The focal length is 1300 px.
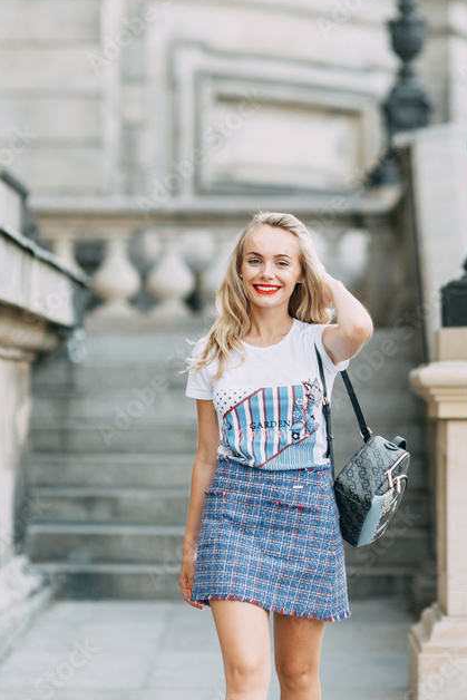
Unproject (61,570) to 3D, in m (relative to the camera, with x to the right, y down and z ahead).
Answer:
(-1.05, 1.35, 7.94)

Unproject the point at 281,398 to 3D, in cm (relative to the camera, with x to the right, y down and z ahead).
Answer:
(14, 14, 368)

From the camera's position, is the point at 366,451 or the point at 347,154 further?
the point at 347,154

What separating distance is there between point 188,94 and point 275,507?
11935 millimetres

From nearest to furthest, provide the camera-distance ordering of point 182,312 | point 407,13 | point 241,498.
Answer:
point 241,498 < point 182,312 < point 407,13

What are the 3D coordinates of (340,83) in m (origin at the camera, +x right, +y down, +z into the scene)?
(1.31, -3.26, 15.96)

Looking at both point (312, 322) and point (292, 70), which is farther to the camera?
point (292, 70)

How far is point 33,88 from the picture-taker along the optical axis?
13391mm

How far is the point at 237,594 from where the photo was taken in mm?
3537

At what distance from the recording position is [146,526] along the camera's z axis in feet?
27.2

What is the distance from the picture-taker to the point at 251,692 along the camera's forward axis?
349cm

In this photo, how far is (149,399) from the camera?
29.9 ft

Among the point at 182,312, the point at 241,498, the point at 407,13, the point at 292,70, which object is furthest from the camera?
the point at 292,70

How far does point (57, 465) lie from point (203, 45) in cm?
782

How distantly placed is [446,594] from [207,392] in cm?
200

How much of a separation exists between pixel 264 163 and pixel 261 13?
5.75 ft

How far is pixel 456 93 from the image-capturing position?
1711 cm

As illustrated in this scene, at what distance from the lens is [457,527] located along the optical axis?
5.27 meters

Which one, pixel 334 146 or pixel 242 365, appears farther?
pixel 334 146

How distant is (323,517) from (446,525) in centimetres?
175

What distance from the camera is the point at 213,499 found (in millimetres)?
3674

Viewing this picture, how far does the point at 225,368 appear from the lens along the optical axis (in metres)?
3.72

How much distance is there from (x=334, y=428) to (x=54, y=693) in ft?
11.4
